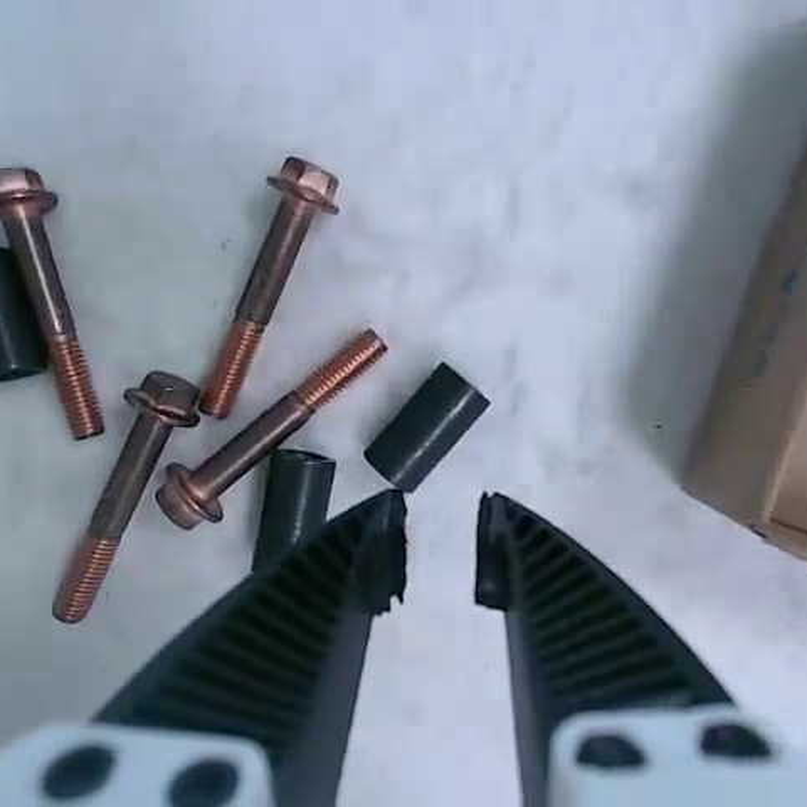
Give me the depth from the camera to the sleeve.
around 20.7 cm

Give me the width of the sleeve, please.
around 1.8 cm

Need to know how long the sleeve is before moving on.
around 3.6 cm

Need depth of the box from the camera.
around 20.2 cm

